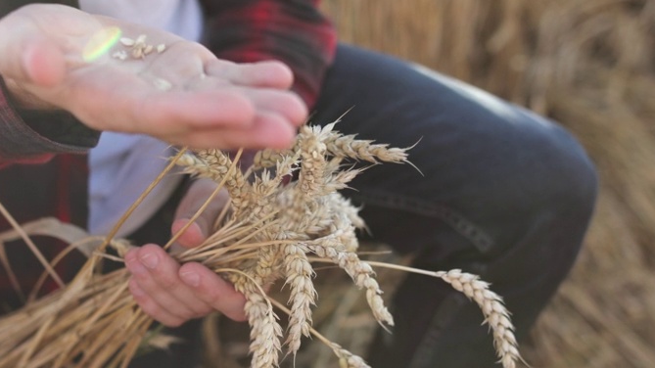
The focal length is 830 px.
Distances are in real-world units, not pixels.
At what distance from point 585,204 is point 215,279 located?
0.52 metres

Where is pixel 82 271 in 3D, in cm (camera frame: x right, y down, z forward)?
(-25, 9, 83)

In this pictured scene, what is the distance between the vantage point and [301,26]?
112 centimetres

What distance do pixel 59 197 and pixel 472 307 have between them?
536 mm

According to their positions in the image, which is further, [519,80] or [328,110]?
[519,80]

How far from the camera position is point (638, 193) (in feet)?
6.54

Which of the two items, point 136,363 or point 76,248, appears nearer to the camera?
point 76,248

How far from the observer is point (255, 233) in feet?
2.37

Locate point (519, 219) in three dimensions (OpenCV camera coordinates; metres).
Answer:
(0.23, 0.04, 1.03)

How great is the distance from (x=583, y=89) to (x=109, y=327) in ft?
5.56

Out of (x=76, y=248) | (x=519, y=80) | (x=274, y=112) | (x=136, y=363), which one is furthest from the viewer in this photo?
(x=519, y=80)

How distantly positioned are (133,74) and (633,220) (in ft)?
5.30

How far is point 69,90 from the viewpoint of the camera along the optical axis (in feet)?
2.01

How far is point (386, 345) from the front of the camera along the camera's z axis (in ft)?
3.84

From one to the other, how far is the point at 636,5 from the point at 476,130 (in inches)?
69.3

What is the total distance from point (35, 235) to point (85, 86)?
0.45 meters

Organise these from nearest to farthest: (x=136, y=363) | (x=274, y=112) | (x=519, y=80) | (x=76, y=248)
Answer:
(x=274, y=112)
(x=76, y=248)
(x=136, y=363)
(x=519, y=80)

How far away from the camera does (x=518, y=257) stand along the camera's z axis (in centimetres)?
103

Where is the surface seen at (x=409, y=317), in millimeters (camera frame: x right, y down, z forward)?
(109, 180, 1122)

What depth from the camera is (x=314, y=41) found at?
111cm

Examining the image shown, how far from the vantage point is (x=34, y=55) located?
572mm

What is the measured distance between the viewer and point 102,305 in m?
0.85

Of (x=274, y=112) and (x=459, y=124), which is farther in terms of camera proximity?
(x=459, y=124)
